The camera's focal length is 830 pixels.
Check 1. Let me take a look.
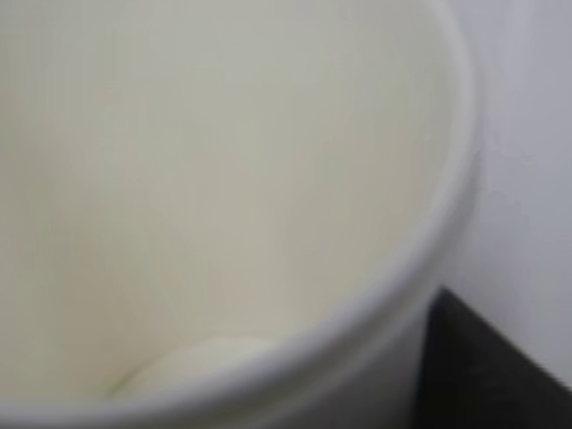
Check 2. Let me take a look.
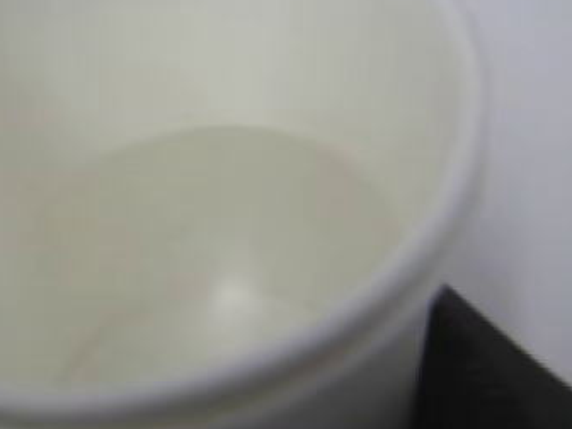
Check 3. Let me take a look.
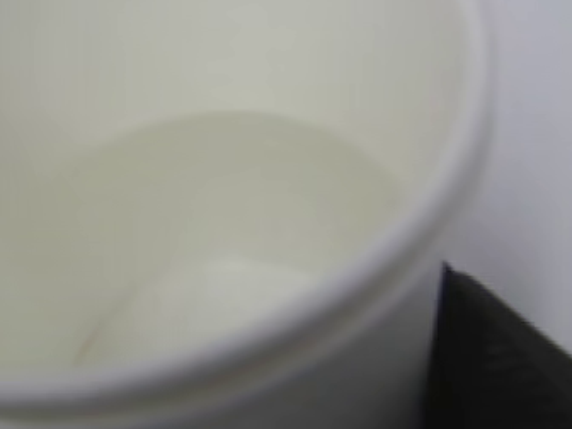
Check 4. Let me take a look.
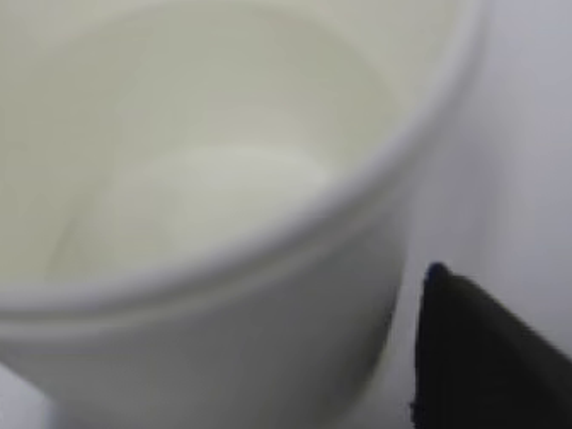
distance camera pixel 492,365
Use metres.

~0.103 metres

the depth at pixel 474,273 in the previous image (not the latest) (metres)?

~0.169 metres

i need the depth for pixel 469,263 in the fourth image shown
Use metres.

~0.159 metres

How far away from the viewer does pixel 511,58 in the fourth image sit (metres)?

~0.184 metres

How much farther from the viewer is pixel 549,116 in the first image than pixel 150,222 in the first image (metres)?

~0.073 metres

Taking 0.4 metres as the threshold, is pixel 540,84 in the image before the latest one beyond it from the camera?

no

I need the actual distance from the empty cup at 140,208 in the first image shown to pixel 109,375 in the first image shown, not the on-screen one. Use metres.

~0.034 metres

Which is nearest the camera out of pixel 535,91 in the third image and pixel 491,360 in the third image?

pixel 491,360 in the third image

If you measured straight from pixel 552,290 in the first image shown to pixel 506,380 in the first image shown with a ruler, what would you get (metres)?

~0.085 metres

